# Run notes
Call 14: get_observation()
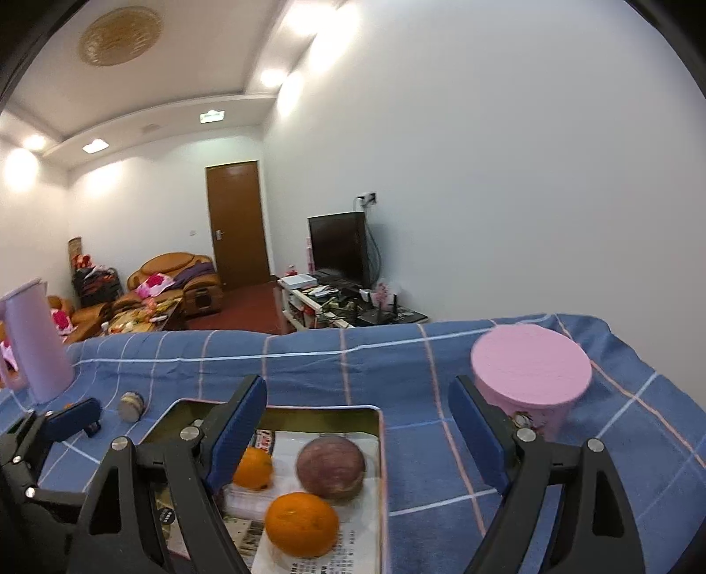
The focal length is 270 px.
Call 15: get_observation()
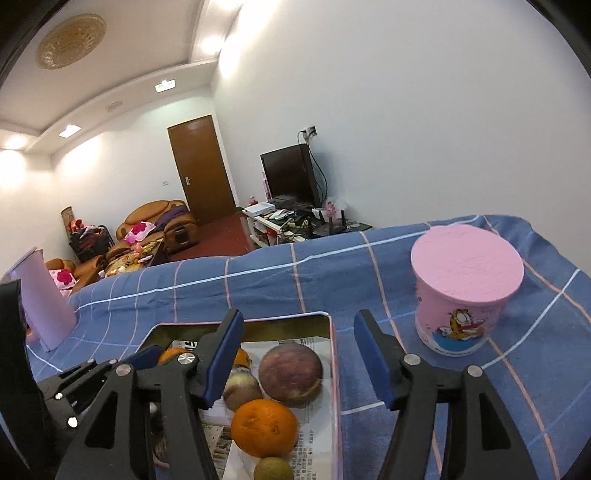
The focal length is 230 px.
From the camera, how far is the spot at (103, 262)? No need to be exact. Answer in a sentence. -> The spot at (103, 262) sits about 2524 mm away.
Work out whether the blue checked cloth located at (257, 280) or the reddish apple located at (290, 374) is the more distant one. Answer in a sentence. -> The blue checked cloth is farther.
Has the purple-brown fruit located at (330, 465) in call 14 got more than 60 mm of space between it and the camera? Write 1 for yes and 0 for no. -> 1
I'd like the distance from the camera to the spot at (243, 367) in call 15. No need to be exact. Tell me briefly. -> Estimated at 174 mm.
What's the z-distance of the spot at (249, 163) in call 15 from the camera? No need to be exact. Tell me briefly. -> About 2976 mm.
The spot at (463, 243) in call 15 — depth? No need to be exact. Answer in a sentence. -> I'd say 161 mm.
